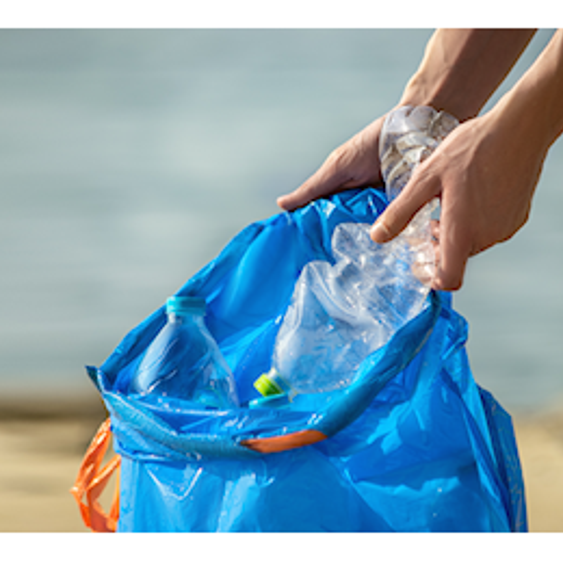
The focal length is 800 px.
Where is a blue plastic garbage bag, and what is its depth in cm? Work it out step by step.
Position in the image: (351, 431)
Opposite edges: (87, 371), (516, 449)
Size in the image = sqrt((516 - 87)^2 + (449 - 371)^2) = 436 px
Actual size ≈ 40.0 cm
Depth = focal length * actual size / size in the image = 800 * 40.0 / 436 = 73.4 cm
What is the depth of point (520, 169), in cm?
74.1
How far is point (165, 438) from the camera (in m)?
0.720
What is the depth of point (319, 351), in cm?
82.6
